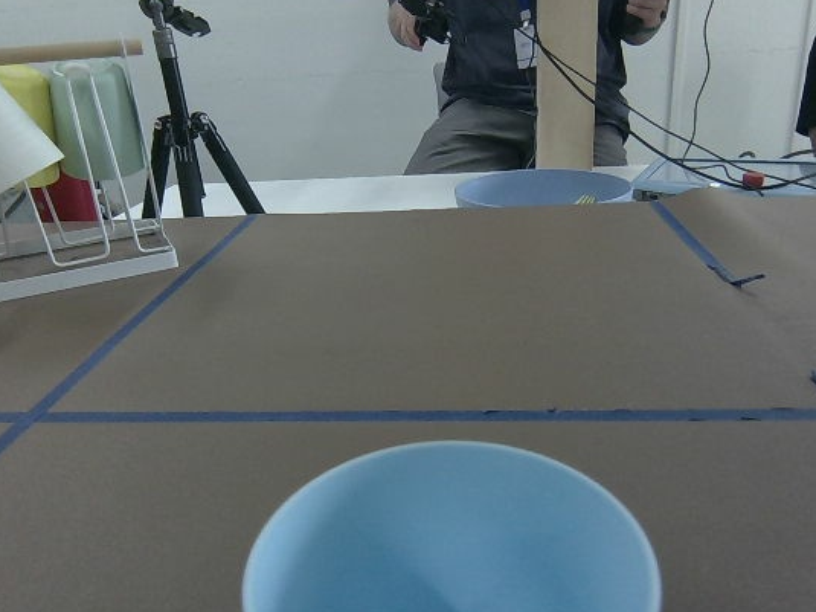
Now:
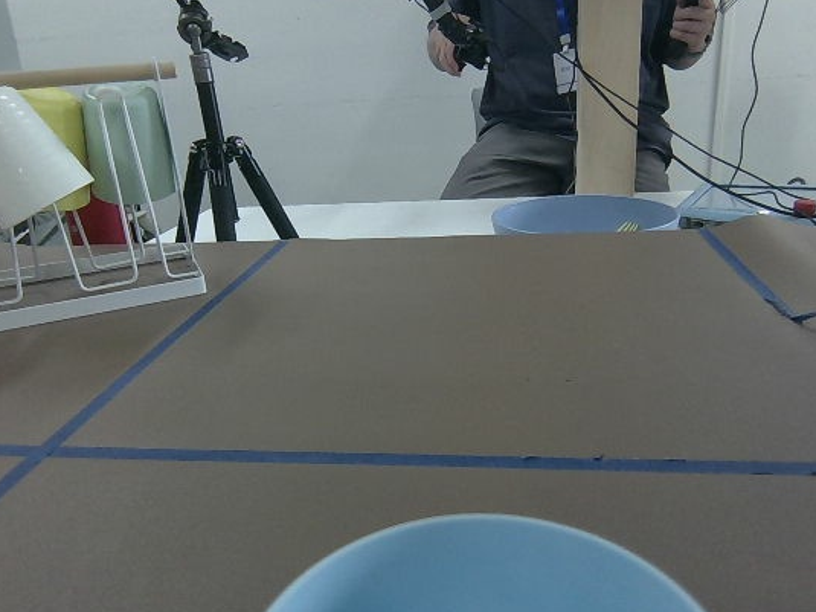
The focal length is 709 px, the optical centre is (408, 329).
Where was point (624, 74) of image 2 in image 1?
[582, 49]
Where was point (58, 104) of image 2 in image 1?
[25, 81]
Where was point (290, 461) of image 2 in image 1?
[268, 420]
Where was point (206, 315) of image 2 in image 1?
[180, 287]
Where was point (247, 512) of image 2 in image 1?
[231, 465]
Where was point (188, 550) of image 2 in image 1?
[177, 499]
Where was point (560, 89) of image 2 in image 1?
[520, 64]
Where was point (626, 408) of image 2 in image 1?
[577, 365]
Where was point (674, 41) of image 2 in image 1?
[630, 17]
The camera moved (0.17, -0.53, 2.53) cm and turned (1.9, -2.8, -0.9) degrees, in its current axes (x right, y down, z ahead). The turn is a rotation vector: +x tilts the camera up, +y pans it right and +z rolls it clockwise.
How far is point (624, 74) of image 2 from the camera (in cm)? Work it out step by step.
Same point in image 1: (582, 49)
Lens distortion: small
Corrected for the turn = (582, 49) rotated by (-1.9, 2.8, 0.9) degrees = (621, 75)
Disparity in x = 621 − 624 = -3 px, too small to triangulate
Estimated depth ≈ 115.9 cm
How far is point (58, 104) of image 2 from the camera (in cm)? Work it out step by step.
Same point in image 1: (25, 81)
Lens distortion: small
Corrected for the turn = (25, 81) rotated by (-1.9, 2.8, 0.9) degrees = (76, 107)
Disparity in x = 76 − 58 = 18 px
Pixels from centre = 76 − 408 = -332 px
Depth = (focal length × move right − pixels from centre × move ahead) ÷ disparity = (709 × 0.17 − (-332) × 2.53) ÷ 18 = (120.53 − (-839.96)) ÷ 18 = 960.49 ÷ 18 = 53.4 cm
